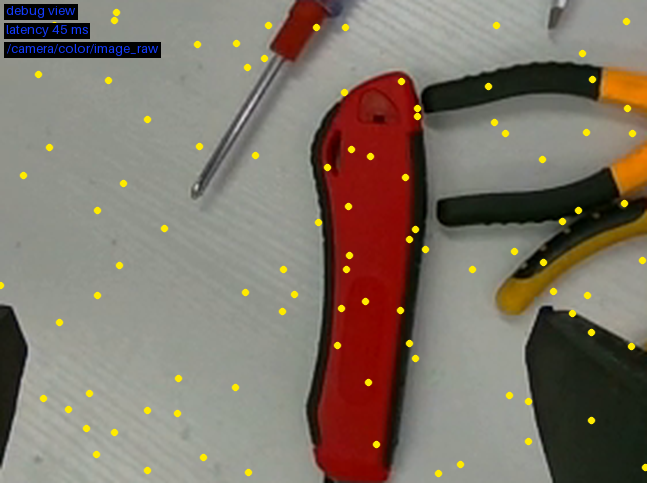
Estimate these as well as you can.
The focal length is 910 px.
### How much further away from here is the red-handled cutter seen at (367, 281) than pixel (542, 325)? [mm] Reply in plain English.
by 167mm

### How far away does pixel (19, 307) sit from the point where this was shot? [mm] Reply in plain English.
The depth is 346mm.

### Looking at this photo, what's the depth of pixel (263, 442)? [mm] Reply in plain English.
333mm or so.

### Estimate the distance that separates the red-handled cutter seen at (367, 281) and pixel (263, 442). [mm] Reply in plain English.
My estimate is 73mm.

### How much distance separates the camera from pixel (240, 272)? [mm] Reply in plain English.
About 335mm.

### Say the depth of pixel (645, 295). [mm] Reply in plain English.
I'd estimate 316mm.

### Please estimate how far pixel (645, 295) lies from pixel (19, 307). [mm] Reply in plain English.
Straight line: 229mm.

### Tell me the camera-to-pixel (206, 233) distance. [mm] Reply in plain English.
Around 337mm.

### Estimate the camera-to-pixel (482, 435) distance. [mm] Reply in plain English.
About 323mm from the camera.

